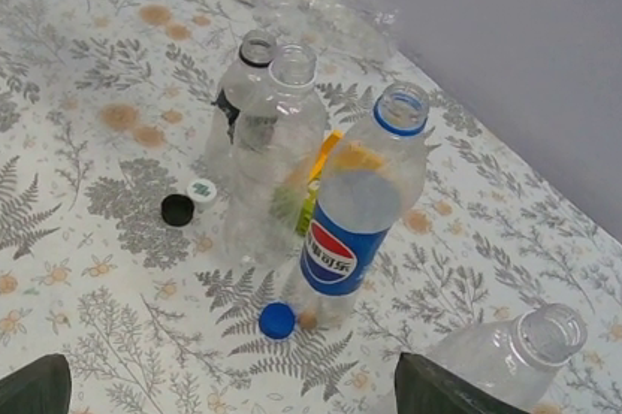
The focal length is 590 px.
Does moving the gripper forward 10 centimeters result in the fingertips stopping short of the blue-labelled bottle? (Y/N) Y
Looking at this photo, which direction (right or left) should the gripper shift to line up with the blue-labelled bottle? right
